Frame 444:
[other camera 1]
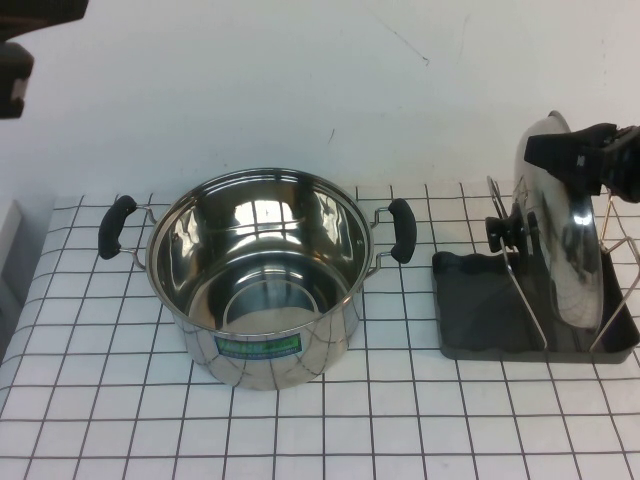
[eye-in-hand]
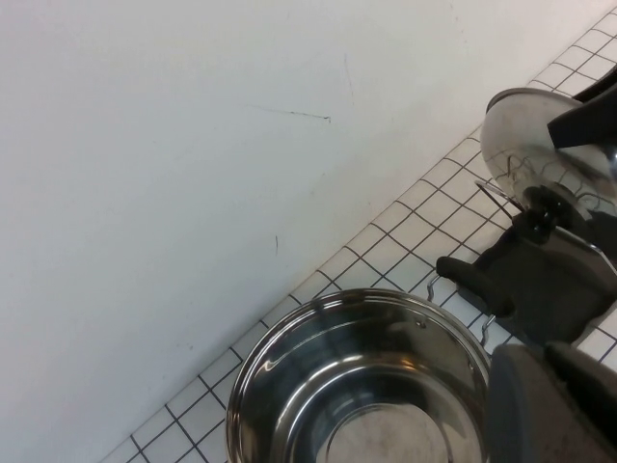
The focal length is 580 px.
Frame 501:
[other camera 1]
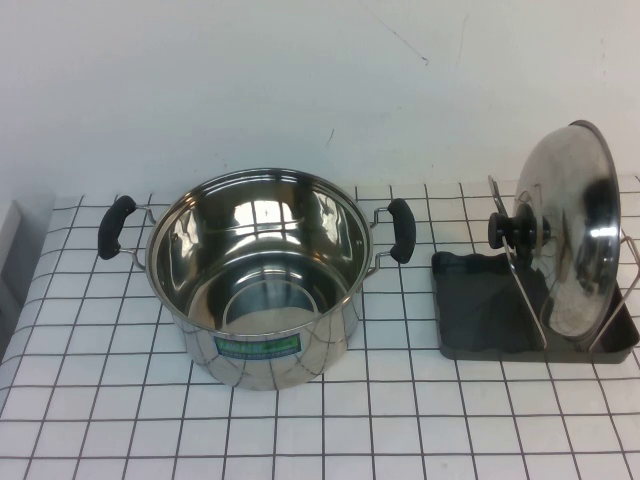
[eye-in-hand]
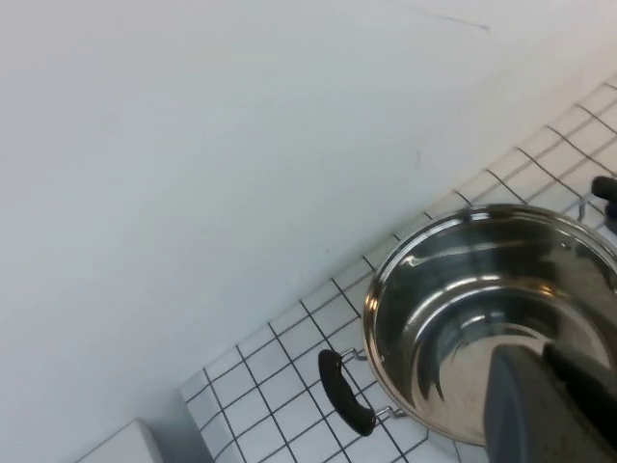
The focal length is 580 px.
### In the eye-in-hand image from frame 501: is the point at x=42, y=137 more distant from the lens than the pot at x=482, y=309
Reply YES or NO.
NO

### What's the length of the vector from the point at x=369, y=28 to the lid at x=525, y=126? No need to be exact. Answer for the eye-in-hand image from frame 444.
20 centimeters

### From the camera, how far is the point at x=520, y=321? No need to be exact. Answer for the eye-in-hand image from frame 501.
62 centimeters

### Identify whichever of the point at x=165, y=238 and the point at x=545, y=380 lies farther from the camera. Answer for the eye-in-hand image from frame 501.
the point at x=165, y=238

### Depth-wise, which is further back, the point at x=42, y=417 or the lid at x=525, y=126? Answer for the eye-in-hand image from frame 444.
the point at x=42, y=417

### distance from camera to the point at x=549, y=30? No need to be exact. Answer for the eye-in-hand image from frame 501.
67 centimeters

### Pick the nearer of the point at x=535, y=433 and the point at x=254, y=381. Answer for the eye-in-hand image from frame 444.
the point at x=535, y=433

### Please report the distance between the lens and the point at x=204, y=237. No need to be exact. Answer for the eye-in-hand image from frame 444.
61 centimeters

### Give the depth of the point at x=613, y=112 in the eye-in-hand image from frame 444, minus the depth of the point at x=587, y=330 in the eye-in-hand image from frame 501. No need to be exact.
-15 centimeters

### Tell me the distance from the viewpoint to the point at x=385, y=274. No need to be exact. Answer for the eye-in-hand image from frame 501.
58 centimeters

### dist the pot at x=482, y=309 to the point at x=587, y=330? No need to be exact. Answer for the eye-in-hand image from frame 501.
11 centimeters

